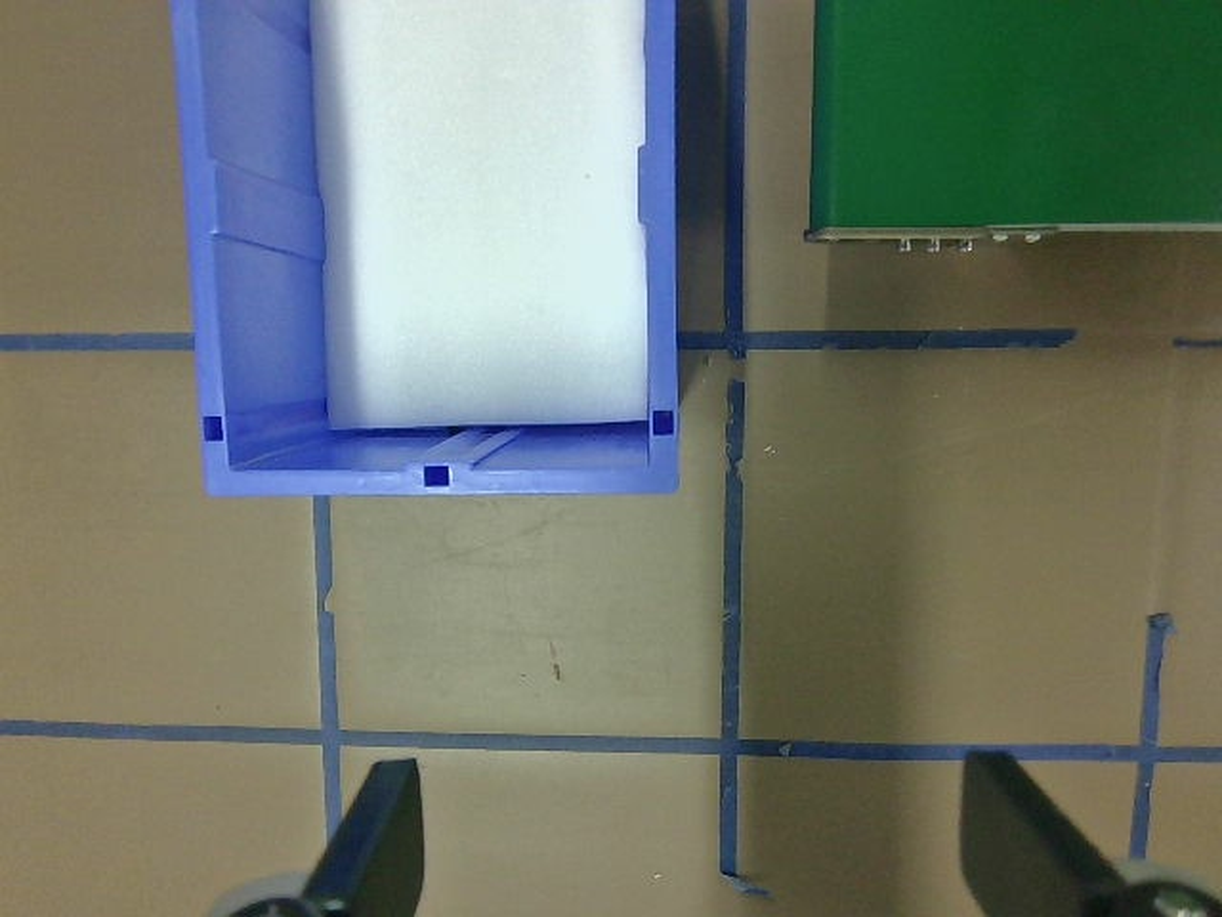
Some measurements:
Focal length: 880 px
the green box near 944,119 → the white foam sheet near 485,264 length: 23 cm
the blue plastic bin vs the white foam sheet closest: the blue plastic bin
